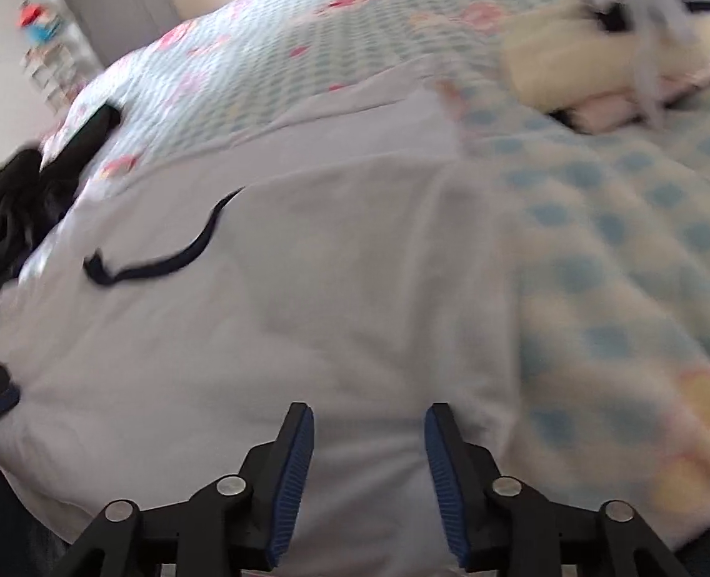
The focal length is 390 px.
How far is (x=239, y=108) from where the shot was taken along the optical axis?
378mm

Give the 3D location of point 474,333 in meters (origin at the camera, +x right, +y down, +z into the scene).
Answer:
(0.039, 0.014, 0.121)

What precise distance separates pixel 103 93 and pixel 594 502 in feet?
4.795

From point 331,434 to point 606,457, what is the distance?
0.094m

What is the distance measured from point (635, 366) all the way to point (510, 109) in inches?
6.67

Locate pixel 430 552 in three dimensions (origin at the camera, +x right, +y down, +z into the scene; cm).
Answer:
(2.3, 8.1, 9.6)

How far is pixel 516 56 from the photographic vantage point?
0.696 feet

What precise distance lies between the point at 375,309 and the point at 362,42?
421 millimetres

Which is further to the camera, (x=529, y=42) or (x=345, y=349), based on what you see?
(x=529, y=42)

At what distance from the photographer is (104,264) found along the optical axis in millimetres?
239

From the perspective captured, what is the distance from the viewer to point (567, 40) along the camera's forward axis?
0.185 meters

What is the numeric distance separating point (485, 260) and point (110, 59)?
10.803ft

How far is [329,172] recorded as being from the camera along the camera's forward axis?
0.553 ft

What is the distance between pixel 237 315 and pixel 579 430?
0.460 ft

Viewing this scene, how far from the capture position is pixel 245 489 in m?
0.073

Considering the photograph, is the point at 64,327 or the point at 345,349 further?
the point at 64,327

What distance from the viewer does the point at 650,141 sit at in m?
0.160

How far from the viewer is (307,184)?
0.561ft

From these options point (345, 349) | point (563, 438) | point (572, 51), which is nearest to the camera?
point (563, 438)

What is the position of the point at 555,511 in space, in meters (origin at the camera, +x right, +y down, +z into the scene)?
(0.044, 0.048, 0.065)

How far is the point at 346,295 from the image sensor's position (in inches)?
5.64

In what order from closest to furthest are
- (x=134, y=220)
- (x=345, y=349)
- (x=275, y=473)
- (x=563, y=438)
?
(x=275, y=473) → (x=563, y=438) → (x=345, y=349) → (x=134, y=220)

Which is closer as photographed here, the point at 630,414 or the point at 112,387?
the point at 630,414
